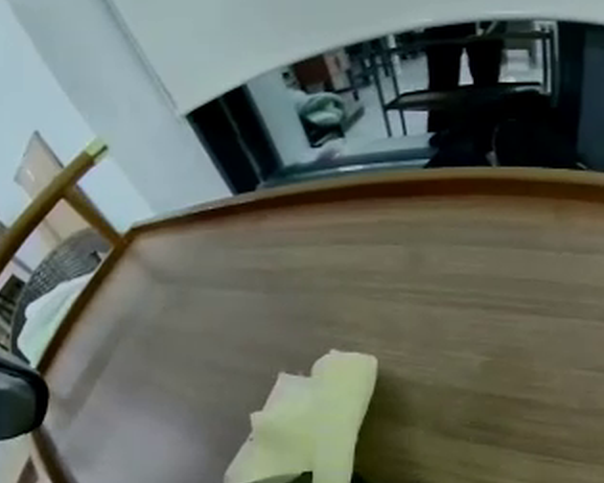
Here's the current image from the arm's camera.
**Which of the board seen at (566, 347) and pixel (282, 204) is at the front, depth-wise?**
the board seen at (566, 347)

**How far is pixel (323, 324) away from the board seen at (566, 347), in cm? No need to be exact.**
approximately 12 cm

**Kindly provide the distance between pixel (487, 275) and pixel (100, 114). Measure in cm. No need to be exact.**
approximately 81 cm

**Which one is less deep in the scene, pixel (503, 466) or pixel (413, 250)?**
pixel (503, 466)

